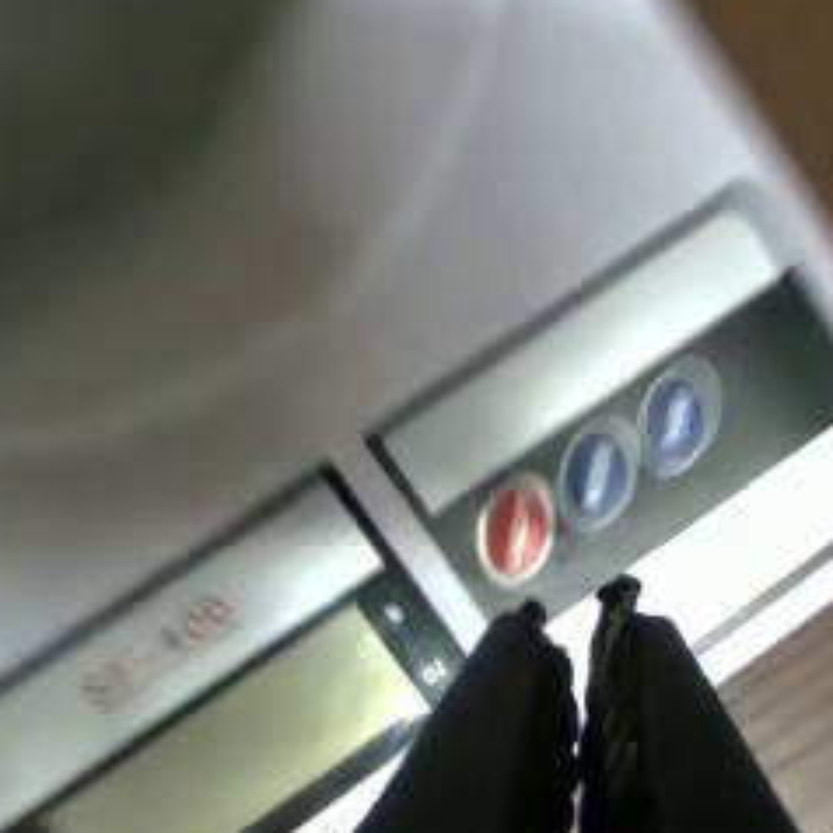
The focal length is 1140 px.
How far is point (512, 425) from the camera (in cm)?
16.7
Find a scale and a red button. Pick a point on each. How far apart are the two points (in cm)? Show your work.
Scale: at (652, 176), depth ~ 17.1 cm
Red button: at (516, 530), depth ~ 16.7 cm
Gap across the image ~ 5.6 cm
Depth gap = 17.1 - 16.7 = 0.4 cm
Straight-line distance = sqrt(gap across the image**2 + depth gap**2) = sqrt(5.6**2 + 0.4**2) = 5.6 cm
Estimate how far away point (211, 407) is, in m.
0.160
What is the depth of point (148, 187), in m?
0.146
